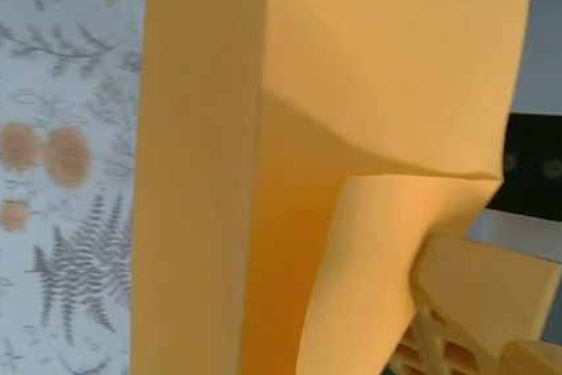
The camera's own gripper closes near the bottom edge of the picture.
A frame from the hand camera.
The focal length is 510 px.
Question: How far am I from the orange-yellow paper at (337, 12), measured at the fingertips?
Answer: 0.08 m

